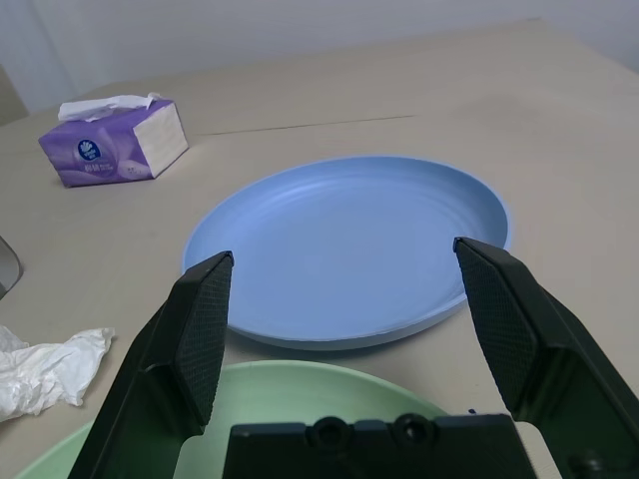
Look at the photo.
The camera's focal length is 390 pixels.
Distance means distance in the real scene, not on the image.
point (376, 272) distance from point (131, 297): 15.5 cm
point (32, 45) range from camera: 103.9 cm
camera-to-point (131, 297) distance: 24.8 cm
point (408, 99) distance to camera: 53.2 cm
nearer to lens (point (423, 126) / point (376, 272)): Point (376, 272)
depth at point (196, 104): 73.9 cm
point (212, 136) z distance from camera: 53.6 cm
